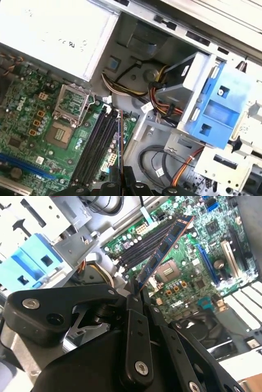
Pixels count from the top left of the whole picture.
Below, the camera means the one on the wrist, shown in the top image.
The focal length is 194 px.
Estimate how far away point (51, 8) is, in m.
0.198
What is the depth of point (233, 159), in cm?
21.4
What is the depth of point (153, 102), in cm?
31.7
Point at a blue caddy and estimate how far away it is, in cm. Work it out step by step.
Pixel: (215, 107)
Opposite edges: (203, 140), (237, 69)
Size in the image = sqrt((237 - 203)^2 + (140 - 69)^2) = 79 px
Real size: about 8.2 cm
Depth = focal length * real size / size in the image = 194 * 8.2 / 79 = 20.1 cm
